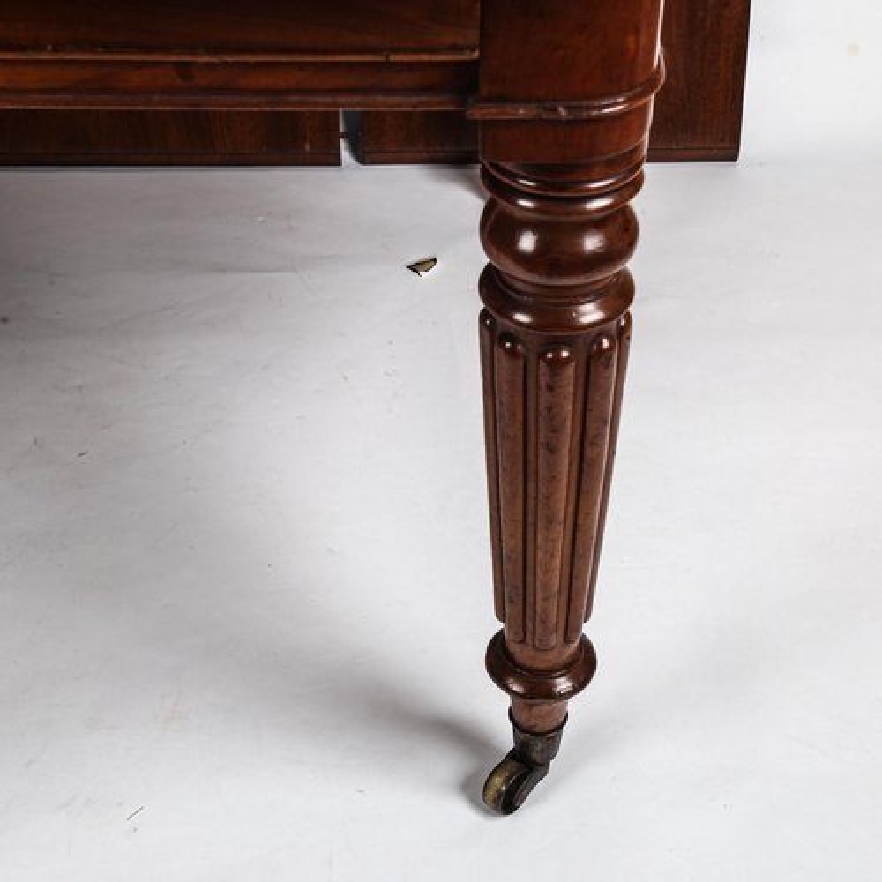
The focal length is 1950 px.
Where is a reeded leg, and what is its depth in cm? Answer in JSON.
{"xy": [549, 429], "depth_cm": 137.8}
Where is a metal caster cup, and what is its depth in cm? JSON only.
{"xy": [521, 769], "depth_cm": 166.0}
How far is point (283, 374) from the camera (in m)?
2.195
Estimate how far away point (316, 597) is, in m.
1.887
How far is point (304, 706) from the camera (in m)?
1.771
